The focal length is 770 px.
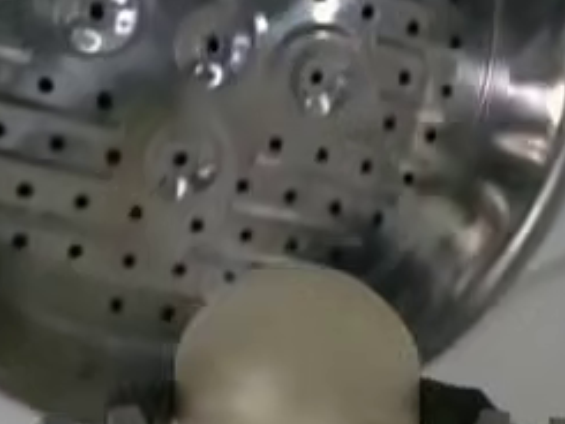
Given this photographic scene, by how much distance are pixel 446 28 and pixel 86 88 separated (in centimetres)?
16.7

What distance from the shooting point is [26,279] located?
334 mm

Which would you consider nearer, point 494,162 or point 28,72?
point 28,72

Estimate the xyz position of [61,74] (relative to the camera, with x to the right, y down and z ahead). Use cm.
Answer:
(-9.2, -5.7, 31.4)

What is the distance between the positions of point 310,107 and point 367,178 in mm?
47

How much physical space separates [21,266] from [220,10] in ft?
0.461

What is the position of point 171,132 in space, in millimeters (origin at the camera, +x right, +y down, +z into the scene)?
(-49, -35, 336)

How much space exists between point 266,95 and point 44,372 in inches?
5.95

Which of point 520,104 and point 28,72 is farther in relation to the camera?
point 520,104

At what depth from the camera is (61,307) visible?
0.343m

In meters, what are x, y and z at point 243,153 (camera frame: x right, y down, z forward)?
(-0.018, -0.027, 0.348)

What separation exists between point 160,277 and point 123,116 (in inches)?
3.08

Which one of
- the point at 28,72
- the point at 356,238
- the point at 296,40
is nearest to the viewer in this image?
the point at 28,72

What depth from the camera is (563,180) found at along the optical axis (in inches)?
12.43

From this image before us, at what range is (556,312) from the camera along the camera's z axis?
578 mm

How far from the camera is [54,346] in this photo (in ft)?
1.059

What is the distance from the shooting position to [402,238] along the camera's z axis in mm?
373

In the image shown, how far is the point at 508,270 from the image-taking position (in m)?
0.321

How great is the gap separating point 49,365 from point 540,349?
1.222ft

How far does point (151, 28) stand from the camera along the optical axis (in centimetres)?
32.0

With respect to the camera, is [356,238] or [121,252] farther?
[356,238]

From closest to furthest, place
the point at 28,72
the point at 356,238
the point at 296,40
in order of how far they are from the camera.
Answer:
the point at 28,72, the point at 296,40, the point at 356,238

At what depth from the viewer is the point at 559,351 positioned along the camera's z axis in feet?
1.786
